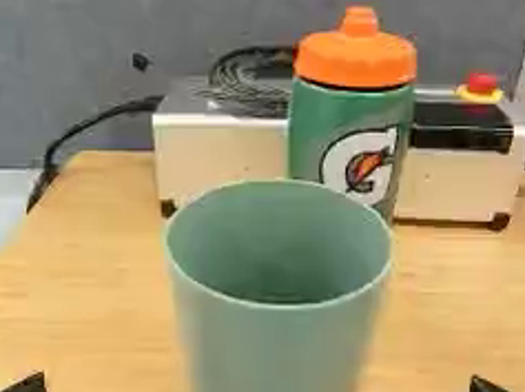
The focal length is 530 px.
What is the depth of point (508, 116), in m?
0.498
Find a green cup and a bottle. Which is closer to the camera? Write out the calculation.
Green cup: pixel (280, 262), depth ≈ 26.1 cm
Bottle: pixel (355, 74), depth ≈ 28.9 cm
Comparison: 26.1 < 28.9
Closer to the camera: green cup
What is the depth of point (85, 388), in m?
0.357
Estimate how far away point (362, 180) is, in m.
0.320
